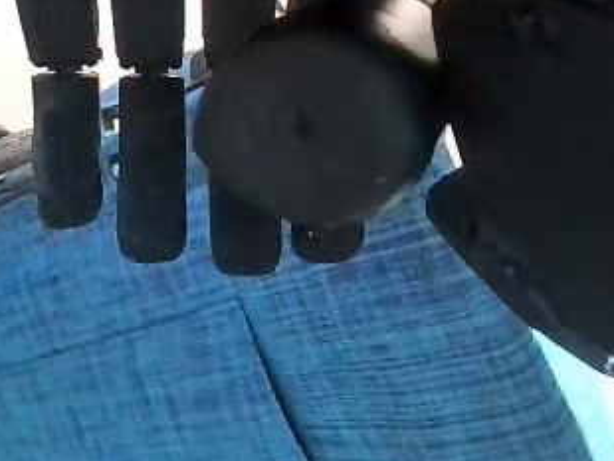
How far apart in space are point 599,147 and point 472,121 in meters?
0.016

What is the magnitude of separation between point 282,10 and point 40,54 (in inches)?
1.92

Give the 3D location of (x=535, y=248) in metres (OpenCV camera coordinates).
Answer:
(0.027, 0.002, 0.079)

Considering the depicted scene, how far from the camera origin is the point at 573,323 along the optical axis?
8.0 centimetres

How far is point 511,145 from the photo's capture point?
73mm

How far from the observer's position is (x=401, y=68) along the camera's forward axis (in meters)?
0.074

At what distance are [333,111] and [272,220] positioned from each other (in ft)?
0.161

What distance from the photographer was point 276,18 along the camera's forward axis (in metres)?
0.080

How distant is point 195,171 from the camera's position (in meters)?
0.172

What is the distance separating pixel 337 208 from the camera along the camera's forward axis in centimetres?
8.1

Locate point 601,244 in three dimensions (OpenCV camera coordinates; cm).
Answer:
(3.1, 0.1, 7.1)

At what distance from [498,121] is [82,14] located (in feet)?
0.230

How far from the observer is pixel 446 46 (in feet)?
0.238

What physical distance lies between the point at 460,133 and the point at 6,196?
204 mm

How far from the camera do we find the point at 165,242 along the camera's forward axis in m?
0.121

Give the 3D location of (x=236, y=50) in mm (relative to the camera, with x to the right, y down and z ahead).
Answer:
(-9, -23, 75)

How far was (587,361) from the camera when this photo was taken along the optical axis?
81 millimetres
